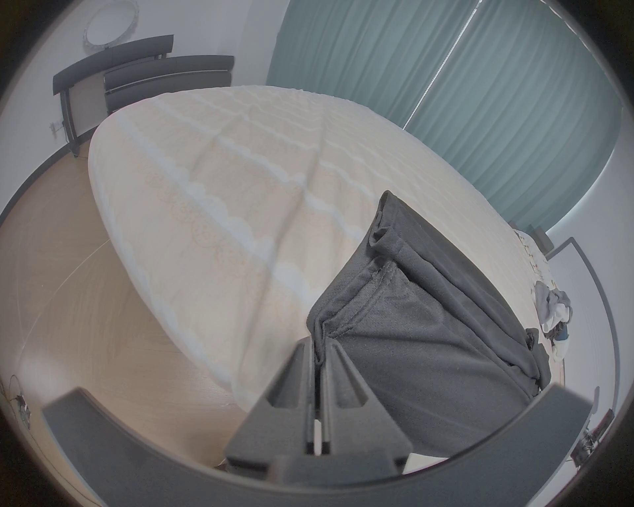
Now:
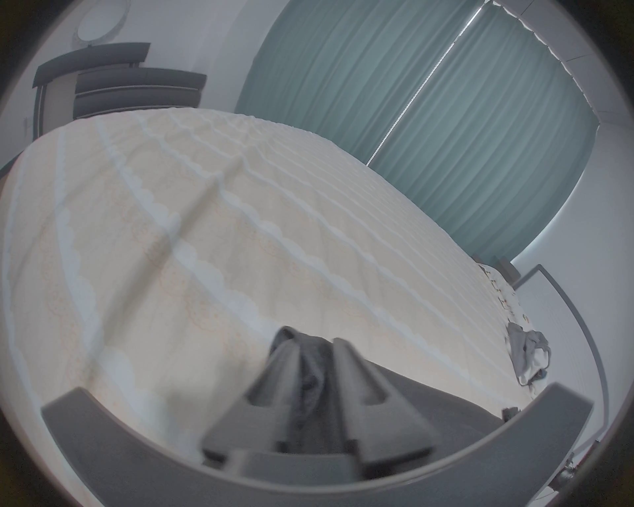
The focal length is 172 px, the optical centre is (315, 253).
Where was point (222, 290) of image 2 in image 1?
[348, 180]
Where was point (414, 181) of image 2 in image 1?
[450, 145]
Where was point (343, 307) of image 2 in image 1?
[405, 202]
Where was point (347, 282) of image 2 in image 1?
[405, 192]
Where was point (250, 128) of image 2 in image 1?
[307, 100]
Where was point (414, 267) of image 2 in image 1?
[448, 202]
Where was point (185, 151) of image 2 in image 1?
[282, 116]
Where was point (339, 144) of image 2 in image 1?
[374, 110]
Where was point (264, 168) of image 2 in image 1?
[336, 129]
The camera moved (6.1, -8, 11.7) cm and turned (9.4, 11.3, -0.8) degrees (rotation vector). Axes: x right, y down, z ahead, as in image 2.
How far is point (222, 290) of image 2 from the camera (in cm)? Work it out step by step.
Match in image 1: (348, 180)
Lens distortion: too large to triangulate
Depth ~ 10.2 cm
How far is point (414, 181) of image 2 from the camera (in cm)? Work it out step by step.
Match in image 1: (450, 145)
Lens distortion: too large to triangulate
Depth ~ 125.5 cm
